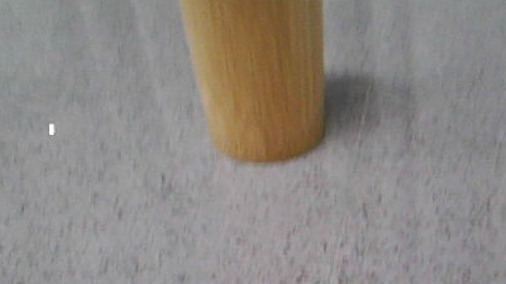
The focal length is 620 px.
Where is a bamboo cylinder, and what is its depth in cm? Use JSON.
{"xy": [249, 3], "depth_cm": 32.5}
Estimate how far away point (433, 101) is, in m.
0.45
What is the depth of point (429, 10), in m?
0.55
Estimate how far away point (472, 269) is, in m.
0.33
